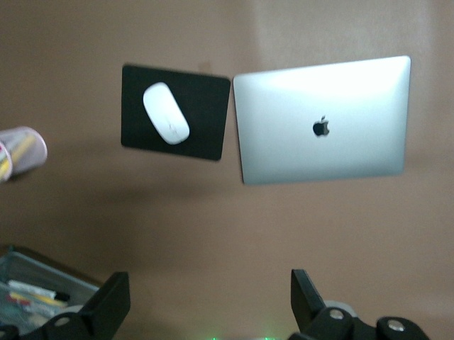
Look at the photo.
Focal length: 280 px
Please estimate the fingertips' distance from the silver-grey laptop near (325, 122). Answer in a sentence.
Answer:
The silver-grey laptop near (325, 122) lies roughly 16.2 inches from the fingertips.
